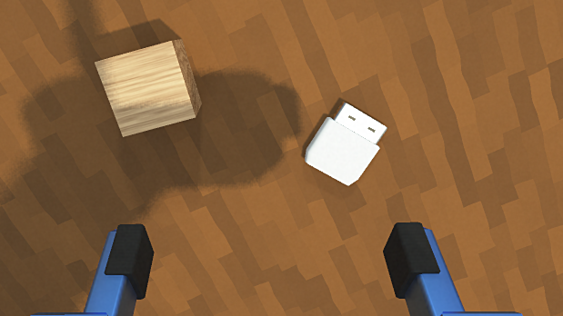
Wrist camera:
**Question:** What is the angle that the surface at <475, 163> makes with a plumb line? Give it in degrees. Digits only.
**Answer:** 90

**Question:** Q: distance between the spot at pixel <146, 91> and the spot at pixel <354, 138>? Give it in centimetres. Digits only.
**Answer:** 11.5

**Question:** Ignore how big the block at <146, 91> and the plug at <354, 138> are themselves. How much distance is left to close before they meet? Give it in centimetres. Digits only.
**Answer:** 6.5

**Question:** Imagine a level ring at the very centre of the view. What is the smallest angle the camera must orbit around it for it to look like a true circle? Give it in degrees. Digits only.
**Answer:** 20

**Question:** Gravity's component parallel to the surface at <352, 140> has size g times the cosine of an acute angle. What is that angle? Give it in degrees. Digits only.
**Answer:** 90

